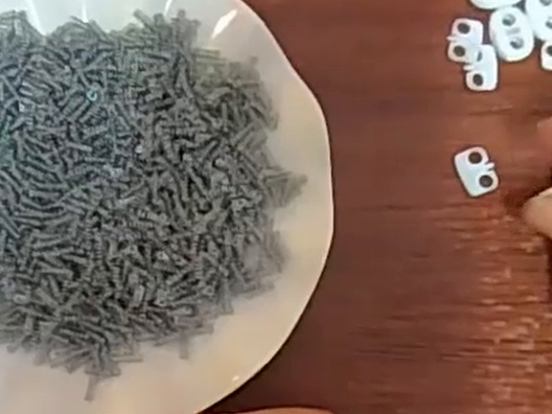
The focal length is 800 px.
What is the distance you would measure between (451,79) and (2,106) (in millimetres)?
183

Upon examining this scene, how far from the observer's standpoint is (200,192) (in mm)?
311

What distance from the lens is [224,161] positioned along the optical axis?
1.029 ft

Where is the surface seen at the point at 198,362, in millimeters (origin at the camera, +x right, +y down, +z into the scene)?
(-31, 59, 301)

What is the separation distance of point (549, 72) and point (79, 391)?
0.23m

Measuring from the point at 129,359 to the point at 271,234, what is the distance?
7.3 cm

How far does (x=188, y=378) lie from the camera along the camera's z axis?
0.30m

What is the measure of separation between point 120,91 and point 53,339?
0.10m

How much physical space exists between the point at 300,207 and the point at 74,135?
9.4 cm

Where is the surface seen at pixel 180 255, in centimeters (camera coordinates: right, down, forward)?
(-3.8, 1.9, 30.5)

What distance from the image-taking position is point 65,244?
30.6 cm

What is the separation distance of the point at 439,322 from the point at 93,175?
14.8 cm

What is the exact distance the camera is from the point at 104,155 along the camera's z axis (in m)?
0.31

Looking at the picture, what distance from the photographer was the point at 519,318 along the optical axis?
1.089ft

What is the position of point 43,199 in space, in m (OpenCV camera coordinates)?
(-0.094, -0.003, 0.310)

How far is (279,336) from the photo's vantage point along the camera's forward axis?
299 mm

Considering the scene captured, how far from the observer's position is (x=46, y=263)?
303mm

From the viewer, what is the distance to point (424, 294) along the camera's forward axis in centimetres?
32.7
